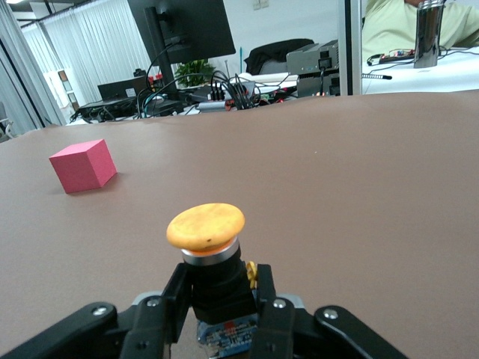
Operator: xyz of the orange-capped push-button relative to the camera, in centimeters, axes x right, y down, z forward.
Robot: (-1.7, 2.1, 13.3)
